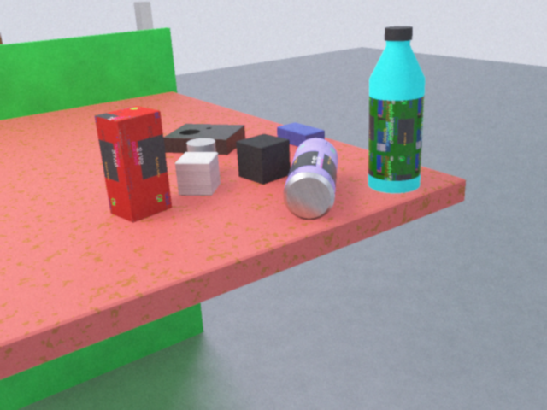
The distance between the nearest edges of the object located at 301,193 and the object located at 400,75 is 3.6 centimeters.
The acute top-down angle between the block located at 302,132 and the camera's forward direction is 36°.
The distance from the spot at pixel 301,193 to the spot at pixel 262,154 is 12.5 centimeters.
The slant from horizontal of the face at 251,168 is 90°.
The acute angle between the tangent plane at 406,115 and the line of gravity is 0°.
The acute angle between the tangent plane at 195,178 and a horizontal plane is 90°.
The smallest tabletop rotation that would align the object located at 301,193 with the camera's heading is 9°.
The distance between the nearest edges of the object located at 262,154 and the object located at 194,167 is 3.2 centimeters.
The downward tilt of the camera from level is 22°.
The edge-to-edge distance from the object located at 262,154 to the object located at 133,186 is 11.7 centimeters.
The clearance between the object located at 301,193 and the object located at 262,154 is 1.6 centimeters.
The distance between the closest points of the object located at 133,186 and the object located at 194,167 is 2.9 centimeters.
